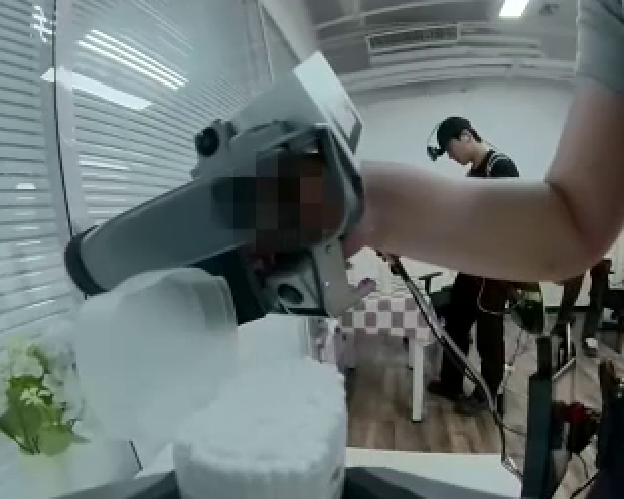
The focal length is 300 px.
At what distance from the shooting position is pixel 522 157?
3.624 metres

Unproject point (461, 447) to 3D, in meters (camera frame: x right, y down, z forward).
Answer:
(0.888, 1.054, 1.403)

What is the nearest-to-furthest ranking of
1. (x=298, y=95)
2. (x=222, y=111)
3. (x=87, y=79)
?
(x=298, y=95), (x=87, y=79), (x=222, y=111)

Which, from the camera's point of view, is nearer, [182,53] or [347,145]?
[347,145]

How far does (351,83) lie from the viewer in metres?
3.733

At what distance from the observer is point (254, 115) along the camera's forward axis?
0.171 meters

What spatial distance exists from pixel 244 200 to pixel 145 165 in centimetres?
58.0

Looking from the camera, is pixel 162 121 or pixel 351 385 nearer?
pixel 162 121

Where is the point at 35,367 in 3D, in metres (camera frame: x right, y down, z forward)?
(-0.213, 0.080, 0.165)

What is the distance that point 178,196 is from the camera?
0.102 m

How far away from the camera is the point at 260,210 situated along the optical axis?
12.6 centimetres

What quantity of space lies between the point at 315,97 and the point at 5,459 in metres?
0.502

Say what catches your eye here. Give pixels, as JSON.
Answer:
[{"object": "cotton swab container", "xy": [266, 471]}]

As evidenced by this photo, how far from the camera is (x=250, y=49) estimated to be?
1.301m

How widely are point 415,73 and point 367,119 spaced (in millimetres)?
841

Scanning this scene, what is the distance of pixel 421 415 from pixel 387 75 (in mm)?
3558

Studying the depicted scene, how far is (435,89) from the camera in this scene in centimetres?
385.0

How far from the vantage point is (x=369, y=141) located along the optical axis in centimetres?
401.3
